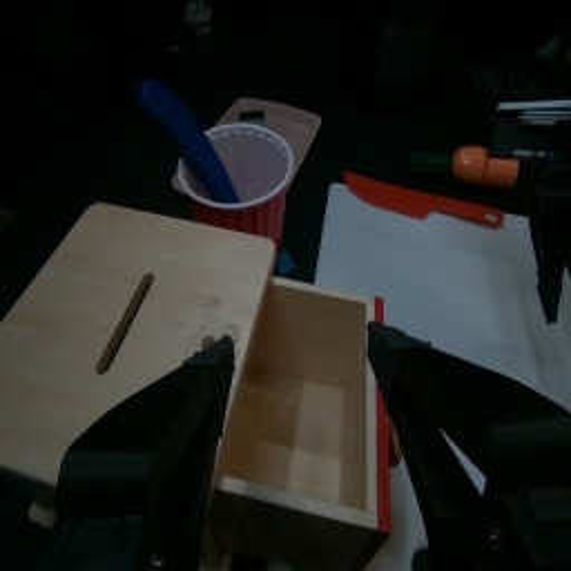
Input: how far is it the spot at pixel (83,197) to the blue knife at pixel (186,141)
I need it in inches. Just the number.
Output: 9.1
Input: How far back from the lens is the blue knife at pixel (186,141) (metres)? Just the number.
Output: 0.266
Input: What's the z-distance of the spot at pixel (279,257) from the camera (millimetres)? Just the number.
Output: 364
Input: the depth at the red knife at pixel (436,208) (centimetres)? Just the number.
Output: 40.3
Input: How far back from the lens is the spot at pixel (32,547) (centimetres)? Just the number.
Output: 22.5
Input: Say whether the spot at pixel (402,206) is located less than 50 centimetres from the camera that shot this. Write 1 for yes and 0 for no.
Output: 1
